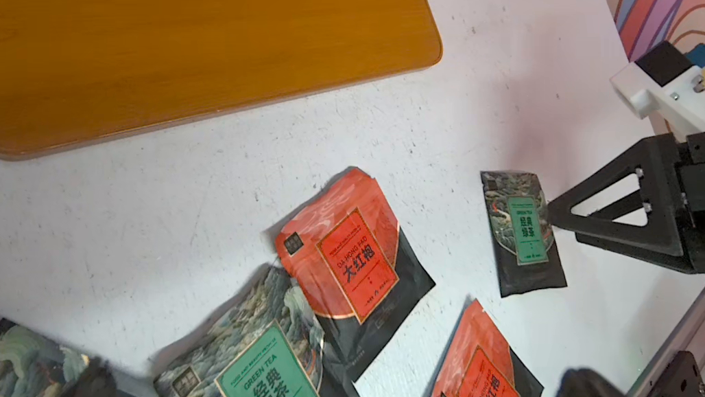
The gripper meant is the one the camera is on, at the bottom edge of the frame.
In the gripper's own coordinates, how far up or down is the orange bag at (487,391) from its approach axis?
18.4 centimetres down
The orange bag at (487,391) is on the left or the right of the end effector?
Right
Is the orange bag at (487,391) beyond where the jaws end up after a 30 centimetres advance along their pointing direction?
No
